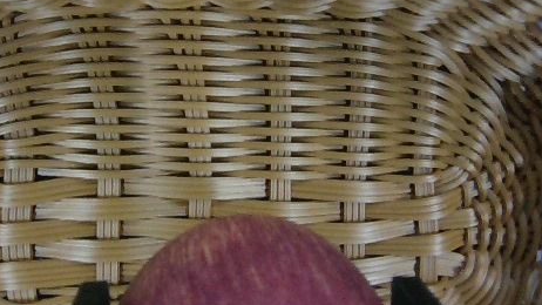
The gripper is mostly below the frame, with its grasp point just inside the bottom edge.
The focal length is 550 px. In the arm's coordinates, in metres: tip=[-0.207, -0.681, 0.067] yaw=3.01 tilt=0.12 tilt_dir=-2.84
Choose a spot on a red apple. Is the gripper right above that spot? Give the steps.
Red apple: pixel (248, 300)
Going straight down, the gripper lands at: (247, 298)
Offset right in the image ≈ -0.004 m
Offset up in the image ≈ 0.010 m
Image right, in the arm's axes = (cos(yaw), sin(yaw)) = (cos(3.01), sin(3.01)) = (-0.991, 0.131)
Image up, in the arm's axes = (-sin(yaw), cos(yaw)) = (-0.131, -0.991)
Move = offset right × image right + offset up × image up = -0.004 × (-0.991, 0.131) + 0.010 × (-0.131, -0.991) = (0.003, -0.010) m
Goal = tip + move = (-0.207, -0.681) + (0.003, -0.010) = (-0.204, -0.691) m
Length of the move = √(0.003² + (-0.010)²) = 0.010 m
Lined up (within 0.02 m)? 0.010 < 0.02, so yes
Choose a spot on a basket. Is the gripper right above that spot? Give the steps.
Basket: pixel (104, 46)
Going straight down, the gripper lands at: (247, 298)
Offset right in the image ≈ -0.042 m
Offset up in the image ≈ 0.077 m
Image right, in the arm's axes = (cos(yaw), sin(yaw)) = (cos(3.01), sin(3.01)) = (-0.991, 0.131)
Image up, in the arm's axes = (-sin(yaw), cos(yaw)) = (-0.131, -0.991)
Move = offset right × image right + offset up × image up = -0.042 × (-0.991, 0.131) + 0.077 × (-0.131, -0.991) = (0.032, -0.082) m
Goal = tip + move = (-0.207, -0.681) + (0.032, -0.082) = (-0.175, -0.763) m
Length of the move = √(0.032² + (-0.082)²) = 0.088 m
Lined up (within 0.02 m)? 0.088 ≥ 0.02, so no
